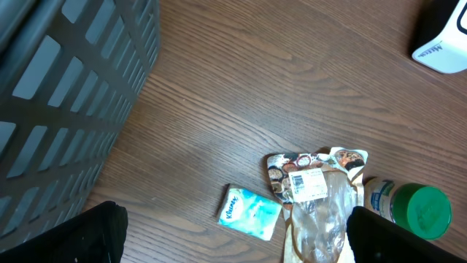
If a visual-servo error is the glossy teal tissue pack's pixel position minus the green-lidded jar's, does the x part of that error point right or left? left
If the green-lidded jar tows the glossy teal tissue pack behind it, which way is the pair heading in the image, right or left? right
